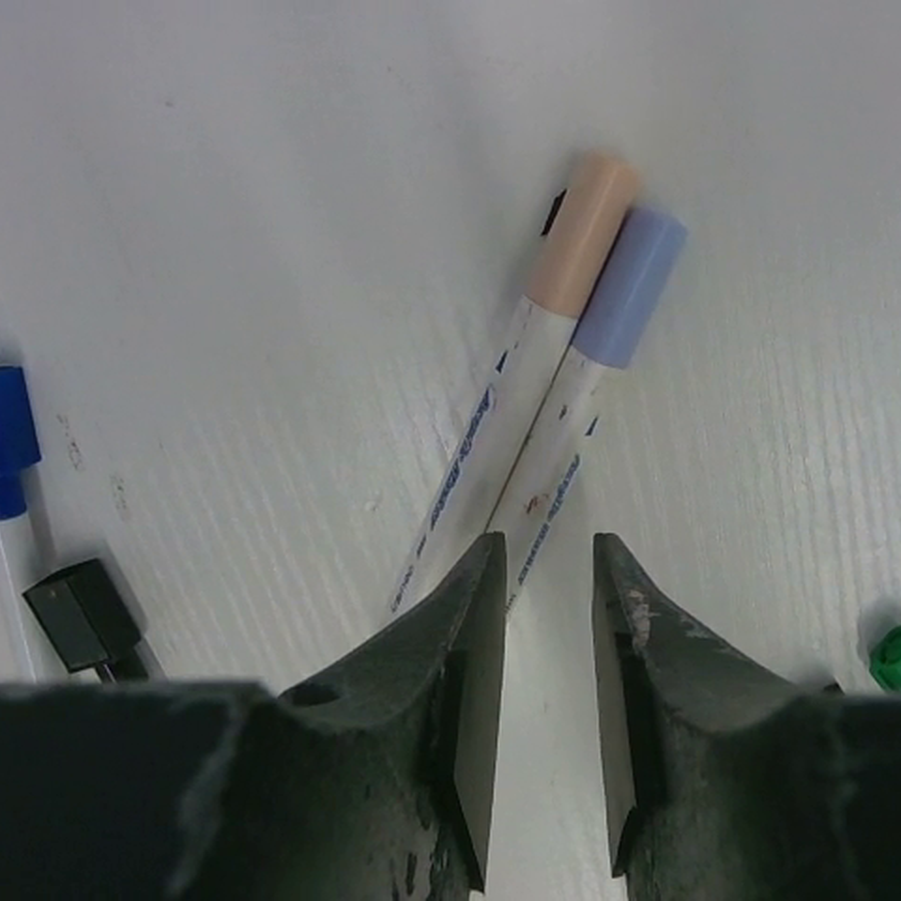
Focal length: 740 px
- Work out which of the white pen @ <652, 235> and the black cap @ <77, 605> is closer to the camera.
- The white pen.
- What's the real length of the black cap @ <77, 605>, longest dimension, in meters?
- 0.024 m.
